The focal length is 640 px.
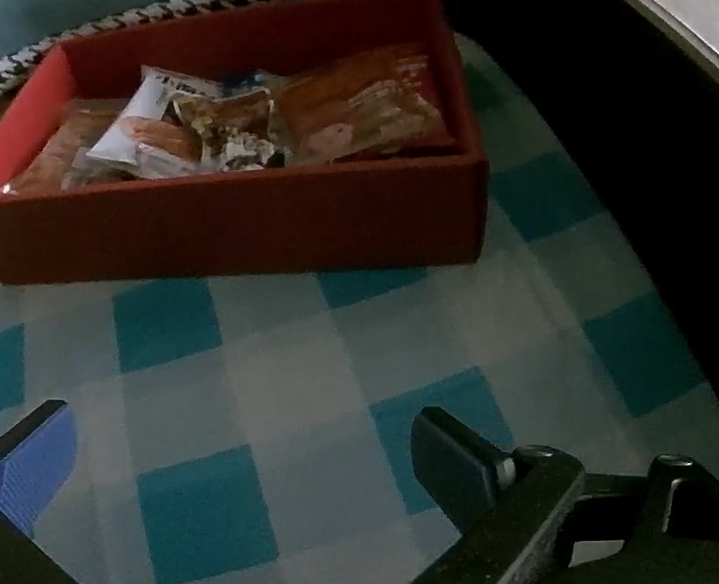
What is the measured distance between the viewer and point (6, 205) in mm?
290

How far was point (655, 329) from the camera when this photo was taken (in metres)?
0.295

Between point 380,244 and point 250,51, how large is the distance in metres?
0.193

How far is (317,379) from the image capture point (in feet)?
0.960

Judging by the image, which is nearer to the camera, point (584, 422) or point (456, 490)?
point (456, 490)

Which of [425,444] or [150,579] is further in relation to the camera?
[150,579]

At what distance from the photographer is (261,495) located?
0.259m

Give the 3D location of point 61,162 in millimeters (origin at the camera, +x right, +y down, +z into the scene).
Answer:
(-174, -77, 341)

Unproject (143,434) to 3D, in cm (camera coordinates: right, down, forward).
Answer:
(-9.8, 6.7, 27.9)

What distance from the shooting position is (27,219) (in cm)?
29.9

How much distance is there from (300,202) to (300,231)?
0.019 metres

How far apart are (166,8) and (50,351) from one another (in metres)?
0.254

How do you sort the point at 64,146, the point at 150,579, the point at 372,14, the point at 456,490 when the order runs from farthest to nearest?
the point at 372,14, the point at 64,146, the point at 150,579, the point at 456,490

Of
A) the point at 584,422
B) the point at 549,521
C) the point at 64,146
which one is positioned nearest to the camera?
the point at 549,521

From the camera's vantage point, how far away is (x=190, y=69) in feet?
1.392

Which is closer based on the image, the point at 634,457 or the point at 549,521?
the point at 549,521

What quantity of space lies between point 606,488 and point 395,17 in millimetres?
375

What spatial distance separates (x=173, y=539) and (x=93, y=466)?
5.6 cm

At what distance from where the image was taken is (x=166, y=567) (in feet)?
0.784

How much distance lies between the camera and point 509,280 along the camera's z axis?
12.61 inches

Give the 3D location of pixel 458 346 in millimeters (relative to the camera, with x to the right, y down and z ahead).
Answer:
(47, 26, 298)

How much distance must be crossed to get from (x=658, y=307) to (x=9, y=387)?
338 millimetres

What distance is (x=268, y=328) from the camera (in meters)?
0.312
